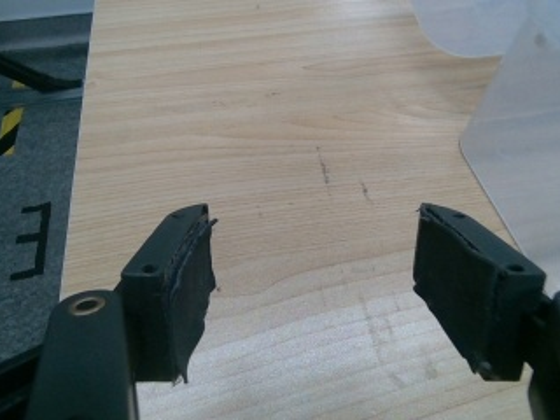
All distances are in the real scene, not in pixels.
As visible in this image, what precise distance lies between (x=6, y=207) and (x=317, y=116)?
0.953 meters

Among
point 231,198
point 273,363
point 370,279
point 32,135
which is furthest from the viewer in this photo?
point 32,135

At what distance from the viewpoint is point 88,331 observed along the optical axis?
0.199ft

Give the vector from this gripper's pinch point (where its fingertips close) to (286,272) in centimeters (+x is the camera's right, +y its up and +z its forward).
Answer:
(-0.5, -2.5, 8.3)

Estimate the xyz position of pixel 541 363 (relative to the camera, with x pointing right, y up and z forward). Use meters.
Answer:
(0.047, -0.027, 0.068)

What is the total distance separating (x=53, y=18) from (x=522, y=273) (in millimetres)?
1557

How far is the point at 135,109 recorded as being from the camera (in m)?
0.260

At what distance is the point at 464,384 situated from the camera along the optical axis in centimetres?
16.9

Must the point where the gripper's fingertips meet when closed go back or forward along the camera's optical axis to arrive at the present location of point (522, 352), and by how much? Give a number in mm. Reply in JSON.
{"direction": "back", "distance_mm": 40}

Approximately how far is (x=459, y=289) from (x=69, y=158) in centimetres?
110.2

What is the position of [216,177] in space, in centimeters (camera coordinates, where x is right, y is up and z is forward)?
(-3.9, 2.0, 22.9)

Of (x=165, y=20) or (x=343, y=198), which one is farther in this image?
(x=165, y=20)

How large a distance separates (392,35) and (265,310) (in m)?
0.252

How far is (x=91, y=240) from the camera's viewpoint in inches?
8.03

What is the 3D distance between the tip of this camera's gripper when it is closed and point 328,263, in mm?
91

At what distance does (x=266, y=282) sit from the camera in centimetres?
19.3

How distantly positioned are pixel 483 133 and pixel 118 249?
0.217 meters

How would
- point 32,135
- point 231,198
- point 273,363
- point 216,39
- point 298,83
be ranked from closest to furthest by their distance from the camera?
point 273,363
point 231,198
point 298,83
point 216,39
point 32,135

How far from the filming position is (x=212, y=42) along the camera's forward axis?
303 mm

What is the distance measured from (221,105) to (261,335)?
16.0cm

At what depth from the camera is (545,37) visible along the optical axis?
0.168 m

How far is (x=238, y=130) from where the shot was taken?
25.2 centimetres

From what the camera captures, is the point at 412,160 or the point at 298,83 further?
the point at 298,83

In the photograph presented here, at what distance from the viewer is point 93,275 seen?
19.3 centimetres

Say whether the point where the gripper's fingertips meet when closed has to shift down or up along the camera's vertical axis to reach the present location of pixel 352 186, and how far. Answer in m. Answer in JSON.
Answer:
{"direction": "up", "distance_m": 0.021}

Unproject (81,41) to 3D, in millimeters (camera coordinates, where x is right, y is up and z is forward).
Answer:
(-682, 581, 1287)

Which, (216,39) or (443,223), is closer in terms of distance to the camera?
(443,223)
